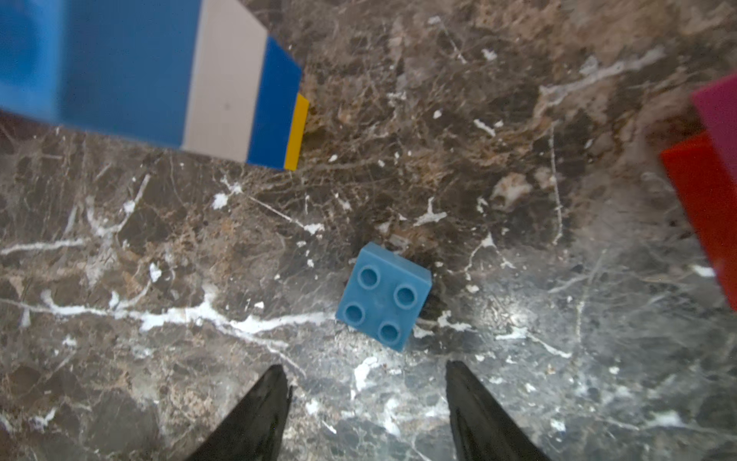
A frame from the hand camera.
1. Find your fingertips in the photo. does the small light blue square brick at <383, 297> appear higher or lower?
higher
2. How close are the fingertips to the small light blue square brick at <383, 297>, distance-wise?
2.8 cm
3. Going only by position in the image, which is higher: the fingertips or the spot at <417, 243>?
the spot at <417, 243>
